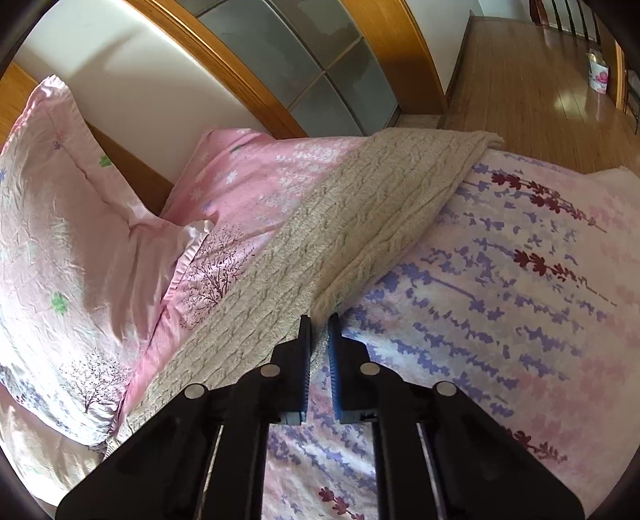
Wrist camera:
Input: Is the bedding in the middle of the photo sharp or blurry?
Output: Fairly sharp
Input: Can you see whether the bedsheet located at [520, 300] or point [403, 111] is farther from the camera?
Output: point [403, 111]
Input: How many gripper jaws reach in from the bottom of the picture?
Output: Two
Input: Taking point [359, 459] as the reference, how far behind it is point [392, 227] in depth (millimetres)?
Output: 42 millimetres
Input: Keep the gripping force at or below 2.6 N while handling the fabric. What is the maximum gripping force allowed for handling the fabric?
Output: 2.6 N
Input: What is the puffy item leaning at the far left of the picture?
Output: Pillow
